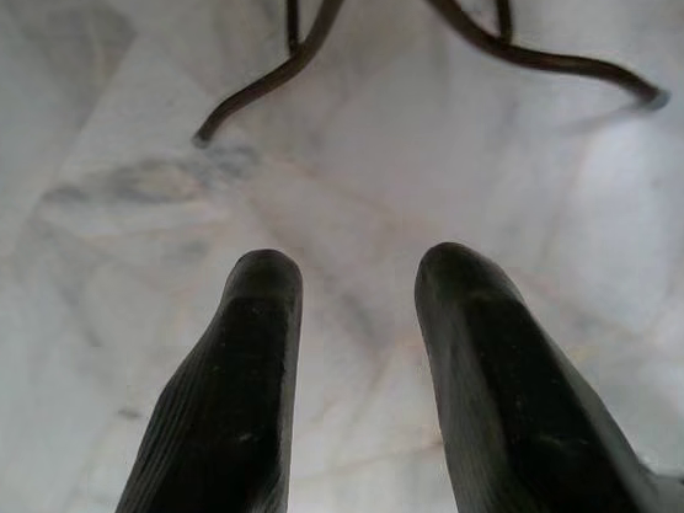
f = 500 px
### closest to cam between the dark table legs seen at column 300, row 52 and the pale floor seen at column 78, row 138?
the dark table legs

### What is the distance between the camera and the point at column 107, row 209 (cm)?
79.9 cm

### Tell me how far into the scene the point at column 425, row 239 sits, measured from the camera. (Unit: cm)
67.9 cm

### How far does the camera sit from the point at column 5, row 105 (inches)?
34.1 in

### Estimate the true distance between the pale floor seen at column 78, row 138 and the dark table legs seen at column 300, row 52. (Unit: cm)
45.1 cm

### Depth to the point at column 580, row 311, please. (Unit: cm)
63.1 cm

